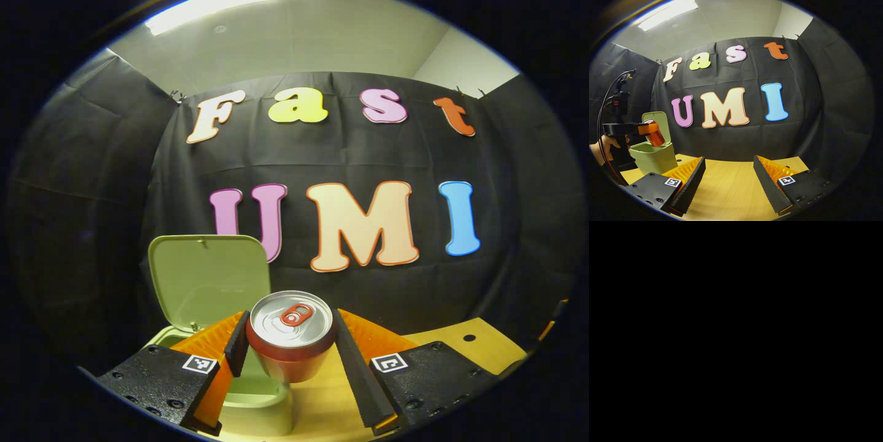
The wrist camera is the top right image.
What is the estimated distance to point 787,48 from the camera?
2.321 feet

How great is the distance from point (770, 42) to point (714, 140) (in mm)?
1215

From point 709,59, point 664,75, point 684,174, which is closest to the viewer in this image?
point 684,174

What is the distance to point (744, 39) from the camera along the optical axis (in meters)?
0.800

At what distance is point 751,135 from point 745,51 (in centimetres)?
85.0

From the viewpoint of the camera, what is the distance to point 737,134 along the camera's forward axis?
71.3 cm

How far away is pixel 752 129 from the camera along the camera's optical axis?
695 millimetres

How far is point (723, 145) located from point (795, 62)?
1050 millimetres

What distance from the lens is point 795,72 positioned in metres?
0.666

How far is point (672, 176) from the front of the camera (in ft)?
0.227

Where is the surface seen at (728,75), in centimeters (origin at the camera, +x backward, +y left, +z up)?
(-78.2, 6.0, 33.2)

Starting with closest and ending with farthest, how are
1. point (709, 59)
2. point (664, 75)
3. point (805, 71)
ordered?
point (805, 71) → point (709, 59) → point (664, 75)

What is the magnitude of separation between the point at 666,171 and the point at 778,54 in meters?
1.245

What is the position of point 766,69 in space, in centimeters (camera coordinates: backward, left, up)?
(-72.1, -26.0, 38.8)

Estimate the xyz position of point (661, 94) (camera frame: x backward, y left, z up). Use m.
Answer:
(-0.880, 0.857, 0.213)

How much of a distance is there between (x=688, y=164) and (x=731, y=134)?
62.8cm

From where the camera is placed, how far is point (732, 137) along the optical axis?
2.358 ft

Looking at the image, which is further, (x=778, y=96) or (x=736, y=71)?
(x=736, y=71)

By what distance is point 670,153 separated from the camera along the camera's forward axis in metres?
0.356

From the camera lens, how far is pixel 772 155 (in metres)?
0.654

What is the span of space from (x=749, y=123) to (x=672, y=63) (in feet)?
3.981

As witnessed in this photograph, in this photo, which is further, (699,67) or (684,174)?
(699,67)

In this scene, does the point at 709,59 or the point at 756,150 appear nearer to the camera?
the point at 756,150
